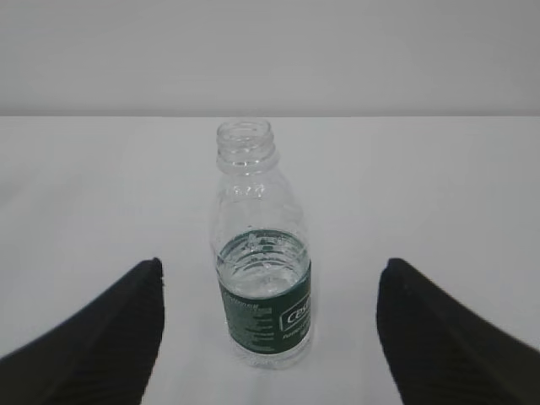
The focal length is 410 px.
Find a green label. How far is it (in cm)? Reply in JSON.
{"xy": [265, 325], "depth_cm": 24.9}
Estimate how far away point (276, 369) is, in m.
0.28
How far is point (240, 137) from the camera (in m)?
0.22
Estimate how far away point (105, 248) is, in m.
0.40
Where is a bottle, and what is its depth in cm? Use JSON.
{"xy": [257, 234], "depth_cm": 23.1}
